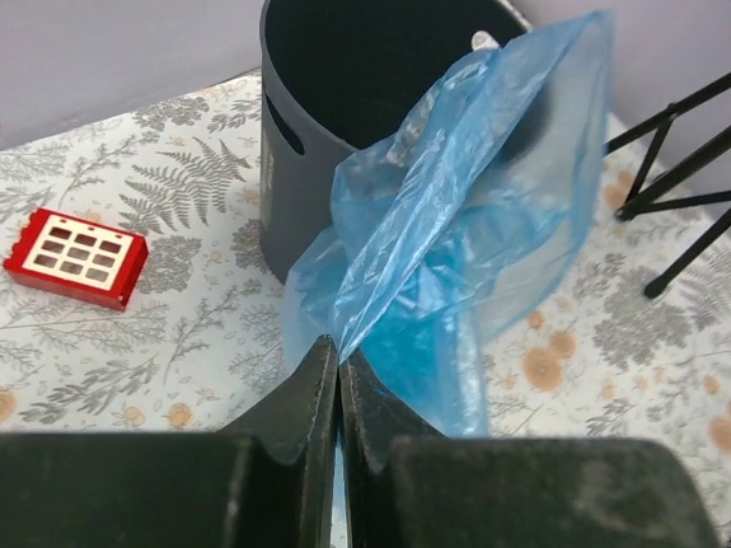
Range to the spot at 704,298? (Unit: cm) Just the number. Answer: 62.8
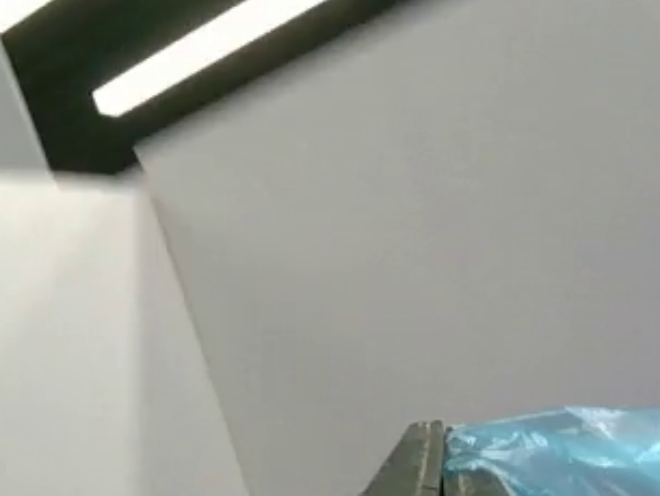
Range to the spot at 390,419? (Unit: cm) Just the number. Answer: 60.9
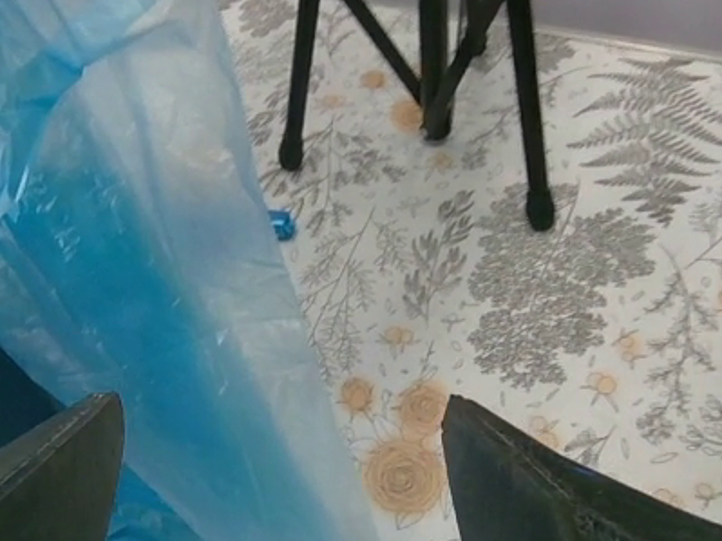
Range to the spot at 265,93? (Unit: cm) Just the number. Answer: 57.9
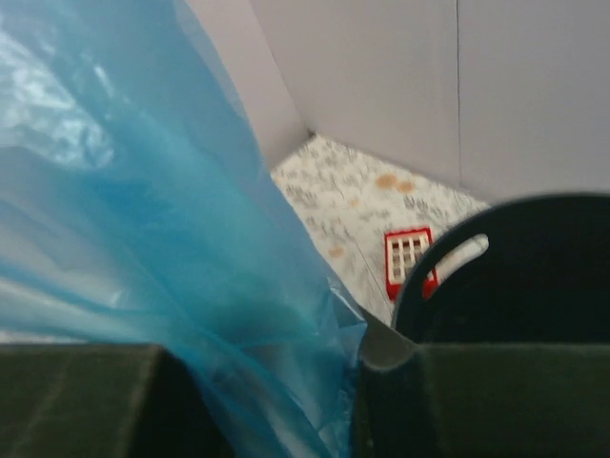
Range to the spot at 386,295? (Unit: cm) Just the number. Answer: 50.8
